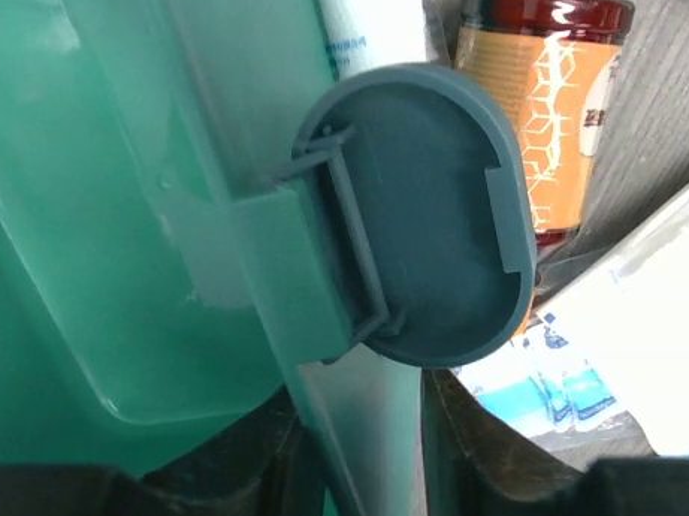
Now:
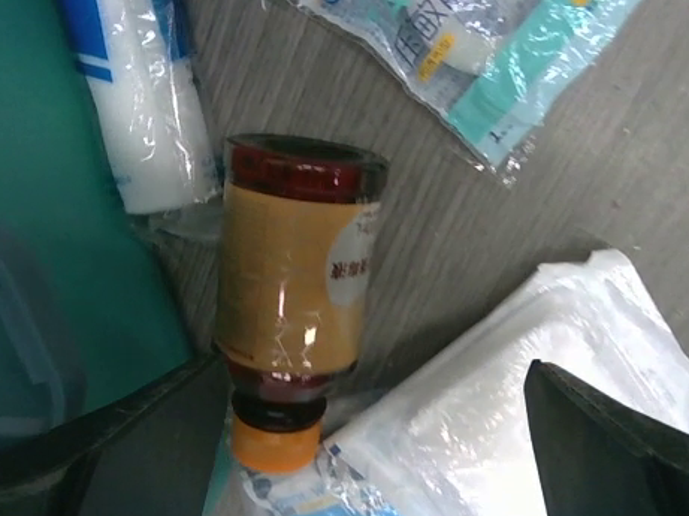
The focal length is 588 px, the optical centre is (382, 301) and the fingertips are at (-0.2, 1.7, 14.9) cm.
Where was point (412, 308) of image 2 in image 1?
[615, 171]
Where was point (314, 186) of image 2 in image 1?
[576, 23]
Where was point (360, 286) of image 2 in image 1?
[599, 138]
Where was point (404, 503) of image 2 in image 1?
[606, 366]
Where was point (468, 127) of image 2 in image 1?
out of view
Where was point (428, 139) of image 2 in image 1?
out of view
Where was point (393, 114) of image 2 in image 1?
out of view
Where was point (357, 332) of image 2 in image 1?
[585, 191]
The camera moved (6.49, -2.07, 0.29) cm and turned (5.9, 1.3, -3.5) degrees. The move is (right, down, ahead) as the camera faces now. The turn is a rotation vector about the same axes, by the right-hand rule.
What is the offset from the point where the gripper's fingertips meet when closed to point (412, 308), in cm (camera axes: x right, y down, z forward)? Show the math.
Match in image 1: (615, 171)
Lens distortion: small
With the camera's turn undone = (615, 171) rotated by (-5.9, -1.3, 3.5) degrees = (602, 248)
Disparity in x = 602 - 412 = 190 px
Pixels from centre = 602 - 382 = 220 px
Depth = (focal length × move right - pixels from centre × move ahead) / disparity = (588 × 6.49 - 220 × 0.29) / 190 = (3816.12 - 63.8) / 190 = 3752.32 / 190 = 19.7 cm
Right of the camera = (x - centre x) × depth / focal length = (412 - 382) × 19.7 / 588 = 1.0 cm
Down from the camera = (y - centre y) × depth / focal length = (308 - 301) × 19.7 / 588 = 0.2 cm
Offset = (right, down, depth) - fingertips = (1.0, 0.2, 19.7) - (-0.2, 1.7, 14.9) = (1.2, -1.5, 4.8) cm
Would closing now pinch that exact spot? no
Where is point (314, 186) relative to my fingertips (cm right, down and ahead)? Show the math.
Match in image 1: (576, 23)
Lens distortion: small
With the camera's turn undone = (576, 23) rotated by (-5.9, -1.3, 3.5) degrees = (568, 107)
Disparity in x = 568 - 314 = 254 px
Pixels from centre = 568 - 382 = 186 px
Depth = (focal length × move right - pixels from centre × move ahead) / disparity = (588 × 6.49 - 186 × 0.29) / 254 = (3816.12 - 53.94) / 254 = 3762.18 / 254 = 14.8 cm
Right of the camera = (x - centre x) × depth / focal length = (314 - 382) × 14.8 / 588 = -1.7 cm
Down from the camera = (y - centre y) × depth / focal length = (186 - 301) × 14.8 / 588 = -2.9 cm
Offset = (right, down, depth) - fingertips = (-1.7, -2.9, 14.8) - (-0.2, 1.7, 14.9) = (-1.5, -4.6, -0.1) cm
Would closing now pinch that exact spot? no
